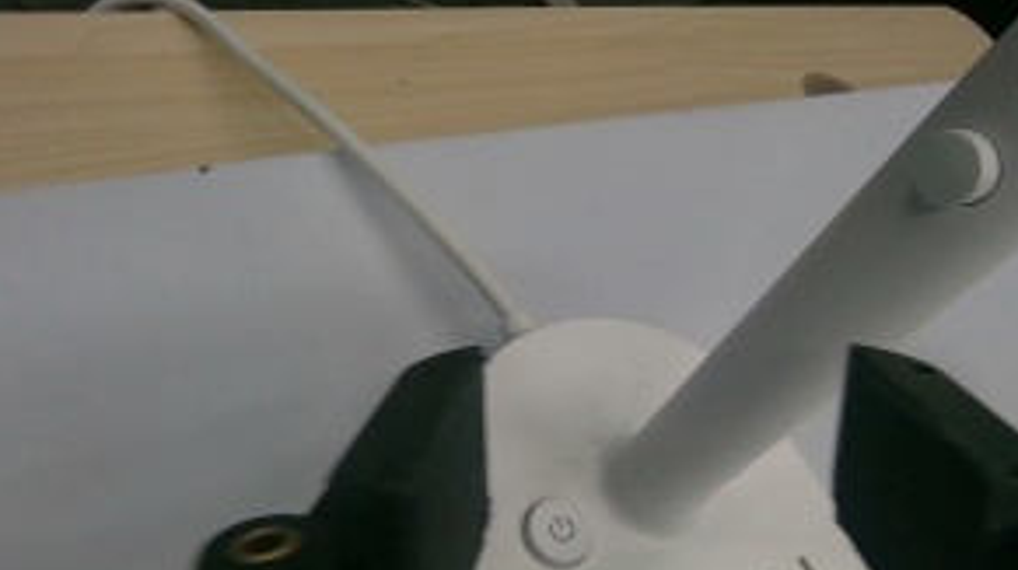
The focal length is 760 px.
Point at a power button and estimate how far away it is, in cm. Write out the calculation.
Position in the image: (554, 533)
Edges: (535, 503), (579, 562)
Size in pixels = √((579 − 535)² + (562 − 503)²) = 74 px
True size ≈ 1.6 cm
Distance from the camera = focal length × true size ÷ size in pixels = 760 × 1.6 ÷ 74 = 16.4 cm
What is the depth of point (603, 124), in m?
0.30
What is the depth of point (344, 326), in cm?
21.2
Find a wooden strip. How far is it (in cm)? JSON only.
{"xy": [383, 85], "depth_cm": 30.1}
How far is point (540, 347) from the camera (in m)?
0.20
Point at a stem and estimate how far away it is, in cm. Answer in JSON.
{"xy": [834, 337], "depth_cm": 11.5}
